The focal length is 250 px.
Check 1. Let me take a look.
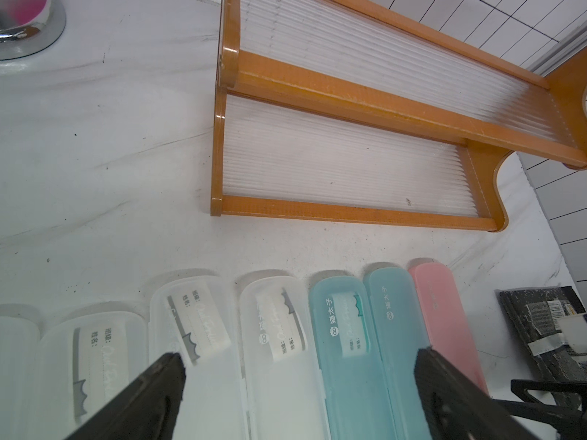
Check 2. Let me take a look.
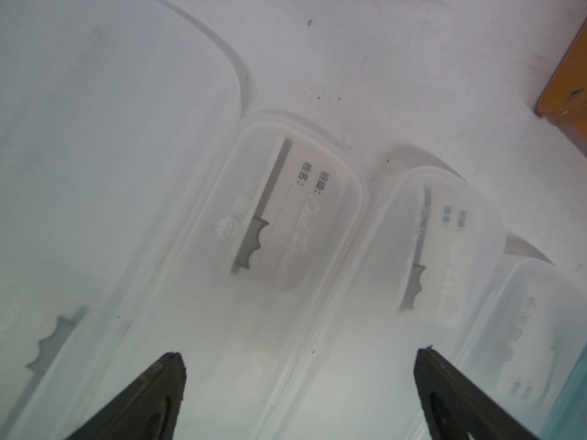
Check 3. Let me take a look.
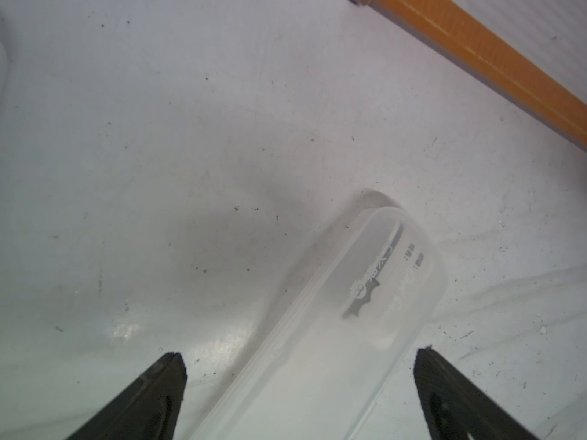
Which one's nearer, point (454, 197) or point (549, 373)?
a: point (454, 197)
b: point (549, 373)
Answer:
a
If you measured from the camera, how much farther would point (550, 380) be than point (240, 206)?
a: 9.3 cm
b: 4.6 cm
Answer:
a
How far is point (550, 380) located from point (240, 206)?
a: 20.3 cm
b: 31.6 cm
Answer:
b
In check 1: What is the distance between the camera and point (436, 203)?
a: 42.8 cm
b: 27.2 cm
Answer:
a
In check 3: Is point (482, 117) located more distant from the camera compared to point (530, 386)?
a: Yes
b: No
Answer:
b
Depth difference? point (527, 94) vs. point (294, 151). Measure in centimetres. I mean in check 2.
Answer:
2.2 cm.
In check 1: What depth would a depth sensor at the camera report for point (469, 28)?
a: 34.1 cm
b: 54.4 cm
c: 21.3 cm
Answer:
b
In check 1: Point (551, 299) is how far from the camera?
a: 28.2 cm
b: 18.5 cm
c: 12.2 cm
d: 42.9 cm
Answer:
d
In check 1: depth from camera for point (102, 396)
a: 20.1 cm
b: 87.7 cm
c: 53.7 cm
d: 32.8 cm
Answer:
a
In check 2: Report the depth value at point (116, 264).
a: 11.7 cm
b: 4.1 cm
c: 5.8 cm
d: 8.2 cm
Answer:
a
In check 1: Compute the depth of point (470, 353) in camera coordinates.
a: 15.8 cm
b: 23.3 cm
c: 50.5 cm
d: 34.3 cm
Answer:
d
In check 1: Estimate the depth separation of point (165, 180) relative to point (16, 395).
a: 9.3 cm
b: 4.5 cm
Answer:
a
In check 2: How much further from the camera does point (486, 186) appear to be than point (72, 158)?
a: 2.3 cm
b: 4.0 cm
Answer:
b
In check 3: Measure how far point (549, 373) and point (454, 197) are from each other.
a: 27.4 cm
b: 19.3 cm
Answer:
b
